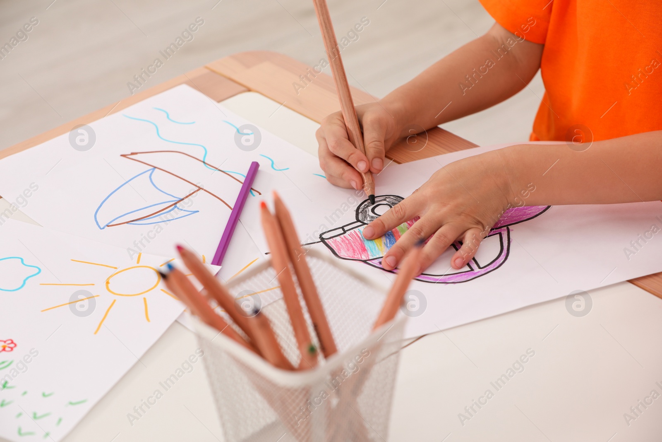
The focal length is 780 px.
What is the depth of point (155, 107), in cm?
80.3
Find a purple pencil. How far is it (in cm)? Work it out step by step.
Position in the image: (235, 214)
Opposite edges: (215, 264), (256, 161)
Size in pixels = √((256 − 215)² + (264 − 161)²) = 111 px
True size ≈ 9.3 cm
Depth = focal length × true size ÷ size in pixels = 780 × 9.3 ÷ 111 = 65.4 cm
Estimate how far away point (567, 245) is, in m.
0.617
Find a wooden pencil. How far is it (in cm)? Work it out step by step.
Position in the image: (305, 278)
Opposite edges: (274, 191), (330, 355)
Size in pixels = √((330 − 274)² + (355 − 191)²) = 173 px
True size ≈ 9.7 cm
Depth = focal length × true size ÷ size in pixels = 780 × 9.7 ÷ 173 = 43.7 cm
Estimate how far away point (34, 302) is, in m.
0.582
